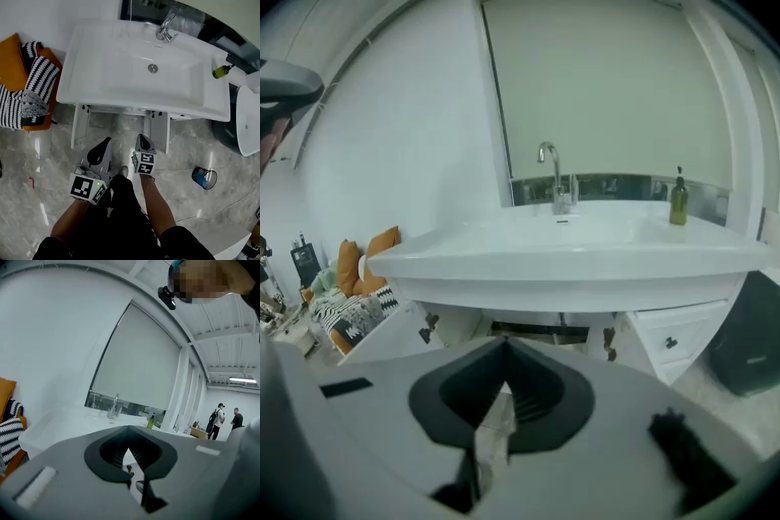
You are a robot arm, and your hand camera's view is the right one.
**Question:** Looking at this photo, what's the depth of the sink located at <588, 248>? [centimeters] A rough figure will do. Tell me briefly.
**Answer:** The sink located at <588, 248> lies at roughly 19 cm from the camera.

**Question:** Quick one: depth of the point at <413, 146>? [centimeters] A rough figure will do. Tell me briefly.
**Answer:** The camera sees the point at <413, 146> at a depth of 59 cm.

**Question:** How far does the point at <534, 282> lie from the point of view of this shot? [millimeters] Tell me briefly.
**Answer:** The point at <534, 282> appears at a camera distance of 266 mm.

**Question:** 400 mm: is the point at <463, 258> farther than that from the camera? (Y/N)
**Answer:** N

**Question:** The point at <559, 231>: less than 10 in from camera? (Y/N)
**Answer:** N

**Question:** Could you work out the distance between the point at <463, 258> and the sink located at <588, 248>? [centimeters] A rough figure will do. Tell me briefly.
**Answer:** Straight-line distance, the point at <463, 258> to the sink located at <588, 248>: 18 cm.

